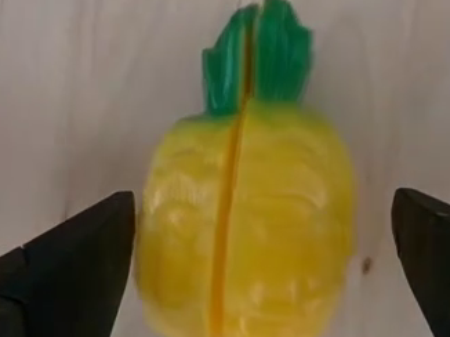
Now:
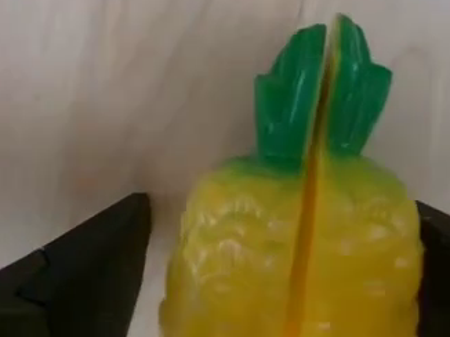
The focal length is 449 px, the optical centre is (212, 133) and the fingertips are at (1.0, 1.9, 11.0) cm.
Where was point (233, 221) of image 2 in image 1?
[180, 159]
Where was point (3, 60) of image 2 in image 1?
[7, 71]
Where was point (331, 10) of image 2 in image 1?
out of view
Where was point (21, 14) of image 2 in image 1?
[18, 36]
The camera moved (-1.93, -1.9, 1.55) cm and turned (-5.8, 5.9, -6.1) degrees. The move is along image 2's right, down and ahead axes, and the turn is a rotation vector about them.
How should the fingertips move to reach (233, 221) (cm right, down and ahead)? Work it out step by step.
In image 1: (180, 159)
Lens distortion: small
Without the rotation = (180, 159) rotated by (5.8, -5.9, 6.1) degrees = (133, 108)
Disparity in y = 108 - 221 = -113 px
Pixels from centre = 108 - 133 = -25 px
Depth = (focal length · move down - pixels from centre · move ahead) / disparity = (449 · (-1.9) - (-25) · 1.55) / (-113) = (-853.1 - (-38.75)) / (-113) = -814.35 / (-113) = 7.2 cm
Right of the camera = (x - centre x) · depth / focal length = (233 - 212) · 7.2 / 449 = 0.3 cm
Down from the camera = (y - centre y) · depth / focal length = (221 - 133) · 7.2 / 449 = 1.4 cm
From the fingertips = (right, down, depth) - fingertips = (0.3, 1.4, 7.2) - (1.0, 1.9, 11.0) = (-0.7, -0.5, -3.8) cm
Between the fingers? maybe
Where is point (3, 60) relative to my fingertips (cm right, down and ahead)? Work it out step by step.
In image 1: (7, 71)
Lens distortion: small
Without the rotation = (7, 71) rotated by (5.8, -5.9, 6.1) degrees = (-46, -7)
Disparity in y = -7 - 60 = -67 px
Pixels from centre = -7 - 133 = -140 px
Depth = (focal length · move down - pixels from centre · move ahead) / disparity = (449 · (-1.9) - (-140) · 1.55) / (-67) = (-853.1 - (-217)) / (-67) = -636.1 / (-67) = 9.5 cm
Right of the camera = (x - centre x) · depth / focal length = (3 - 212) · 9.5 / 449 = -4.4 cm
Down from the camera = (y - centre y) · depth / focal length = (60 - 133) · 9.5 / 449 = -1.5 cm
From the fingertips = (right, down, depth) - fingertips = (-4.4, -1.5, 9.5) - (1.0, 1.9, 11.0) = (-5.4, -3.4, -1.5) cm
Between the fingers? no
